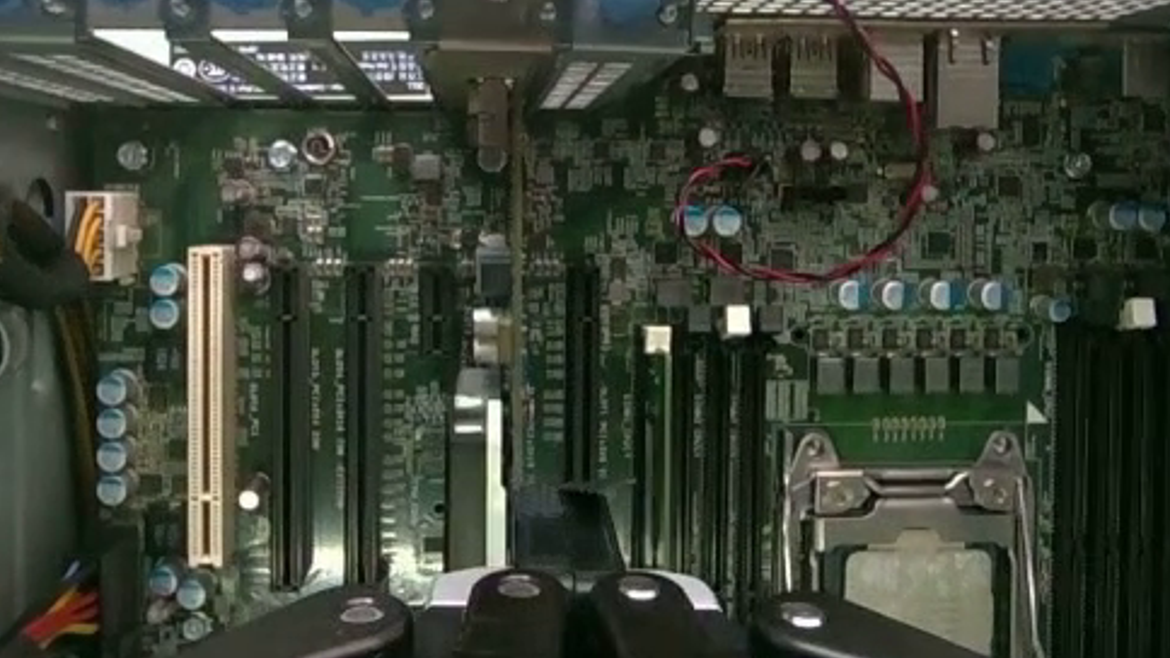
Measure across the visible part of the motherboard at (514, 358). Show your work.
Actual size ≈ 27.4 cm
Opposite edges: (100, 358), (1057, 358)
Size in the image = 1057 - 100 = 957 px
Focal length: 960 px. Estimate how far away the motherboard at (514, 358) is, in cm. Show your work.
Distance = focal length · actual size / size in the image = 960 · 27.4 / 957 = 27.5 cm
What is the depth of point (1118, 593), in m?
0.276
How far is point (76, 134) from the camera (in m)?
0.262
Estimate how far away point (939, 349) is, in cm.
27.3
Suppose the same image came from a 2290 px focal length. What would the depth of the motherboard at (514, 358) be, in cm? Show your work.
Distance = focal length · actual size / size in the image = 2290 · 27.4 / 957 = 65.6 cm
